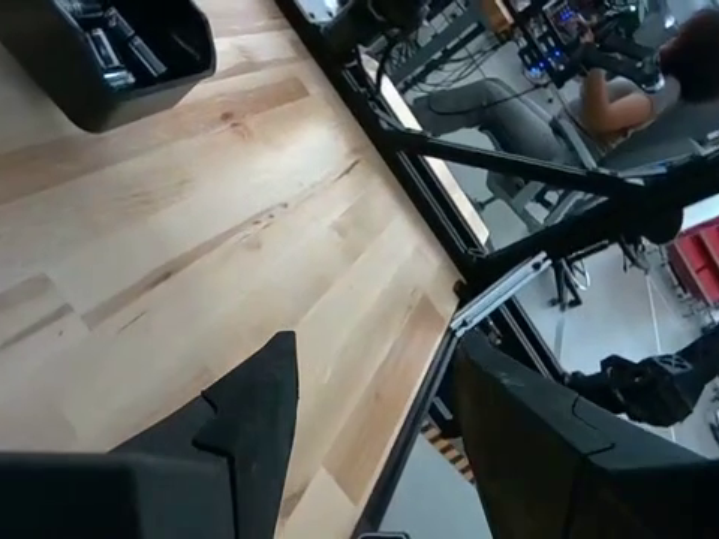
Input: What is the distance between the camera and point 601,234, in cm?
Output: 58.0 cm
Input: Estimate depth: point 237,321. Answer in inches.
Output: 14.1 in
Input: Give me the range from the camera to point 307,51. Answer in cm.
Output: 61.2 cm
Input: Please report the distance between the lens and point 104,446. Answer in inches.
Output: 10.1 in
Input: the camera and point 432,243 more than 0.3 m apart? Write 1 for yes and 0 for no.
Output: 1
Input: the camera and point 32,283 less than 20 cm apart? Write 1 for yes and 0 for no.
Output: 0
